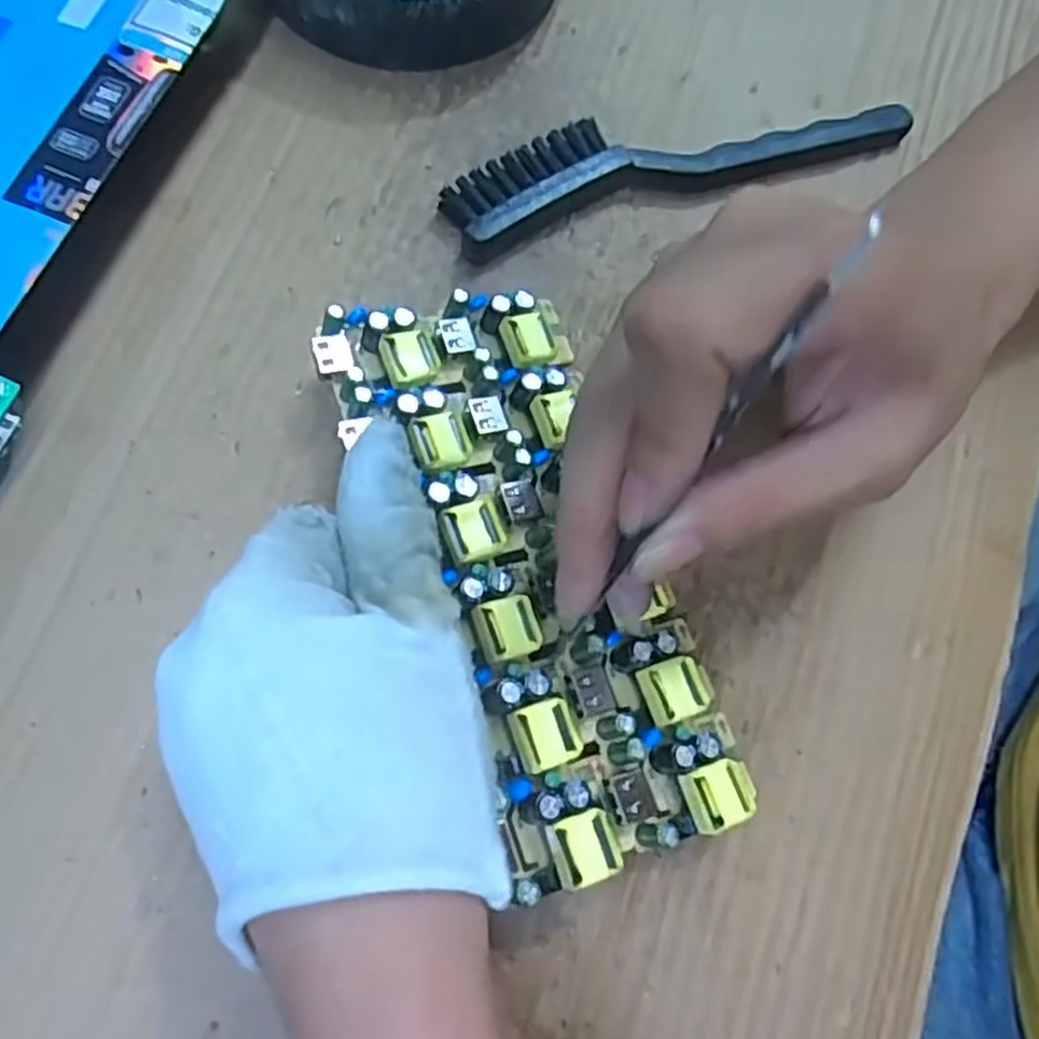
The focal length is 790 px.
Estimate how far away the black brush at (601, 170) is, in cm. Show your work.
Edges: (454, 227), (902, 104)
Physical size across the view ~ 17.1 cm
Size in pixels = sqrt((902 - 454)**2 + (227 - 104)**2) = 465 px
Distance = focal length * physical size / size in pixels = 790 * 17.1 / 465 = 29.1 cm
